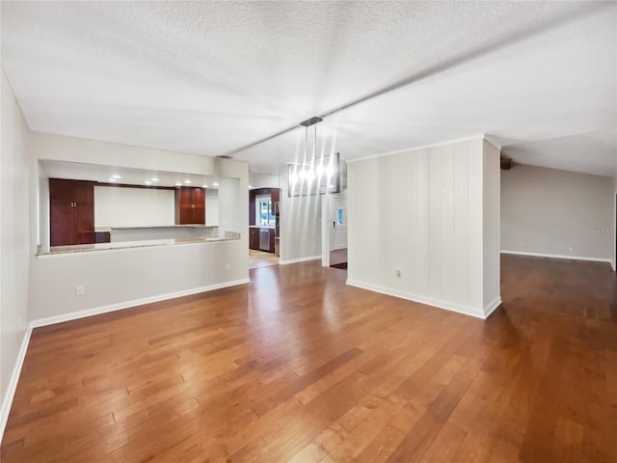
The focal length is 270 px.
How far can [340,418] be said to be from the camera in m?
1.82

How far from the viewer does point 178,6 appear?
4.22ft

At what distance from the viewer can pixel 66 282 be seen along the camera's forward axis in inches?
137

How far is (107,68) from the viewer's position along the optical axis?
1815mm

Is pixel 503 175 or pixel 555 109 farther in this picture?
pixel 503 175

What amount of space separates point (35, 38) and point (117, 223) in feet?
20.8

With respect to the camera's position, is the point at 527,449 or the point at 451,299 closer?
the point at 527,449

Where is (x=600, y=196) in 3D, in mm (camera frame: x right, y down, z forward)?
(7623, -920, 7113)

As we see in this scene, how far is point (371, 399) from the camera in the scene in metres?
2.00

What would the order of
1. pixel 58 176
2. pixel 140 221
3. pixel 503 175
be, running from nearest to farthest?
1. pixel 58 176
2. pixel 140 221
3. pixel 503 175

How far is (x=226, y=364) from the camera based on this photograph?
8.09 feet

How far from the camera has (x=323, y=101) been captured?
2.36 meters

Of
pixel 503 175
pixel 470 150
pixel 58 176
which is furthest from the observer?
pixel 503 175

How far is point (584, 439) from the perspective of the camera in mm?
1643

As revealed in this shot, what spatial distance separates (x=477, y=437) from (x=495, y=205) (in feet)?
10.6

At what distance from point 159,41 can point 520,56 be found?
2.16m

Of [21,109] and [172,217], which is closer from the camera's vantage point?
[21,109]

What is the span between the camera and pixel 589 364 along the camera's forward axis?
246 centimetres

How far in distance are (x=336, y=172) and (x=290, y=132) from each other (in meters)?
0.82

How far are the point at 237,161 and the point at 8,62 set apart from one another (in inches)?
136

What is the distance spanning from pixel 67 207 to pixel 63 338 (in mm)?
4314

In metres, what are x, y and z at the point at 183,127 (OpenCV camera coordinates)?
(-1.44, -1.19, 3.13)

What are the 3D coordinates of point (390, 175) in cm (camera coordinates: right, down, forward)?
(137, -93, 451)
